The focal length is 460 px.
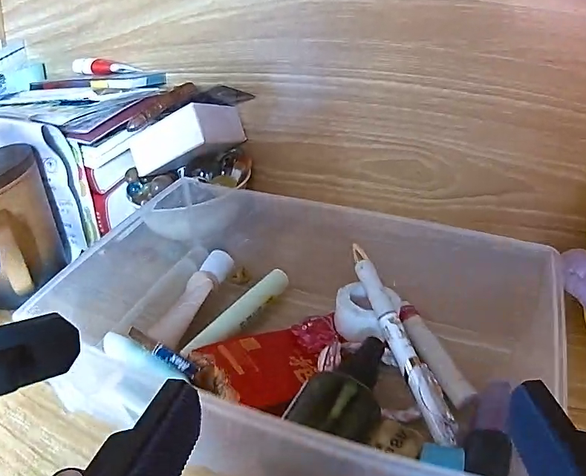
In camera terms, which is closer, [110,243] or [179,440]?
[179,440]

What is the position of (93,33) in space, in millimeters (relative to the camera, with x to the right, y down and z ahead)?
(-217, -218, 421)

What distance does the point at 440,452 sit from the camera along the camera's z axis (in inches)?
7.11

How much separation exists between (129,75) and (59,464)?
0.332 metres

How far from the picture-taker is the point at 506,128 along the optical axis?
31.5 cm

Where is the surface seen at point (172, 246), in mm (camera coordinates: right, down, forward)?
(-88, 5, 329)

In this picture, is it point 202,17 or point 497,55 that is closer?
point 497,55

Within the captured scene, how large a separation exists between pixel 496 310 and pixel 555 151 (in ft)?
0.459

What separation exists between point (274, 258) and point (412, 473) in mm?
209

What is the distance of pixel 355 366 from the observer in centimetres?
23.5

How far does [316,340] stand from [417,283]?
0.243 feet

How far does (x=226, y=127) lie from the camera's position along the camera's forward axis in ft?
1.240

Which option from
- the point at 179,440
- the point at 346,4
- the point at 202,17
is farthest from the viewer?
the point at 202,17

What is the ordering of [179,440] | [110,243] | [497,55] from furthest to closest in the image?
[497,55] → [110,243] → [179,440]

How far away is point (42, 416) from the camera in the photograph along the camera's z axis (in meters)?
0.246

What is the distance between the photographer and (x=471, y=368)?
0.848 ft

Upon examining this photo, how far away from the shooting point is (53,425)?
0.241 meters

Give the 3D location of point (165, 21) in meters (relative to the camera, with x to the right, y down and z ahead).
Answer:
(-0.123, -0.201, 0.385)

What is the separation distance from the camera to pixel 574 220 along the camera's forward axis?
32.3cm

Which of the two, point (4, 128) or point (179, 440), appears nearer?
point (179, 440)

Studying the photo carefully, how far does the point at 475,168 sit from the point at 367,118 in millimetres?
96

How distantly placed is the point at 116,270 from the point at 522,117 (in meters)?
0.305

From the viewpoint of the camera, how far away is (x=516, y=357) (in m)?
0.259
